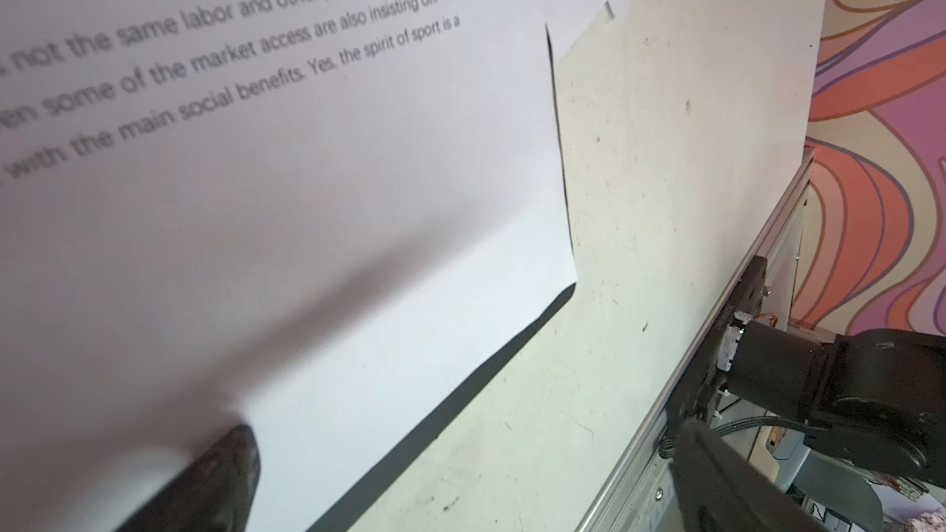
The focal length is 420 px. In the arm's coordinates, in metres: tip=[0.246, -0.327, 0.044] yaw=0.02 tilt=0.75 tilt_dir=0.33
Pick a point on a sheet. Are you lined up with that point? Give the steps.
Sheet: at (247, 170)
Where the gripper would land, going straight down: (374, 378)
Offset right in the picture ≈ -0.028 m
Offset up in the picture ≈ 0.059 m
Picture right, in the arm's axes = (cos(yaw), sin(yaw)) = (cos(0.02), sin(0.02)) = (1.000, 0.020)
Picture up, in the arm's axes = (-sin(yaw), cos(yaw)) = (-0.020, 1.000)
Move = offset right * picture right + offset up * picture up = -0.028 * (1.000, 0.020) + 0.059 * (-0.020, 1.000) = (-0.029, 0.058) m
New position = tip + move = (0.246, -0.327) + (-0.029, 0.058) = (0.217, -0.269) m
Length of the move = sqrt((-0.029)^2 + 0.058^2) = 0.065 m
Lined up (within 0.02 m)? 0.065 >= 0.02, so no
